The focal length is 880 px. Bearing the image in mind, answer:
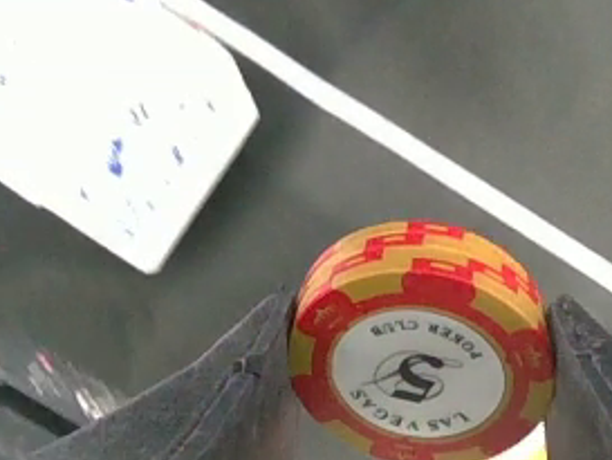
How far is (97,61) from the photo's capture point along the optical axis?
247 mm

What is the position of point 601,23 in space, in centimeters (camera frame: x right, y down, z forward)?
(8.0, -5.6, 22.9)

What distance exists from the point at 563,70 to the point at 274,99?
83 millimetres

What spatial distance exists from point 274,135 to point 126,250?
2.16 inches

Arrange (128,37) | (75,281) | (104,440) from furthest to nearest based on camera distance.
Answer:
1. (75,281)
2. (128,37)
3. (104,440)

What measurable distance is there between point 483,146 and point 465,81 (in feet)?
0.065

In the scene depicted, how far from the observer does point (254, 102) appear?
26.0 cm

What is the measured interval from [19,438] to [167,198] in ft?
0.429

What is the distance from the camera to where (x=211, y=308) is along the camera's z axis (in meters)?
0.292

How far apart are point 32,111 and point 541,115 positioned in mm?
143

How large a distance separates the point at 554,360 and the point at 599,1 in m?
0.136

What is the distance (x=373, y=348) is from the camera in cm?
12.8

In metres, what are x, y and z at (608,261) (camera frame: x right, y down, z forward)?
(0.091, 0.010, 0.255)

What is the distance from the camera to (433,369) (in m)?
0.128

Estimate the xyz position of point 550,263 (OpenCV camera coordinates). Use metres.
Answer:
(0.074, 0.010, 0.259)

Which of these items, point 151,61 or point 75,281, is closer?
point 151,61

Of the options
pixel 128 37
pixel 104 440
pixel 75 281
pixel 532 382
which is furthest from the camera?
pixel 75 281

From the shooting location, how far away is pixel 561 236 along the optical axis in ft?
0.838

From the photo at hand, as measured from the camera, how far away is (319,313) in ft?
0.418

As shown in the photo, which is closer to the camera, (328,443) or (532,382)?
(532,382)

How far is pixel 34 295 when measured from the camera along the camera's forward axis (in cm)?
30.5

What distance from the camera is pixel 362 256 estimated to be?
0.126 meters

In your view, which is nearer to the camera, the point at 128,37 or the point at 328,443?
the point at 128,37
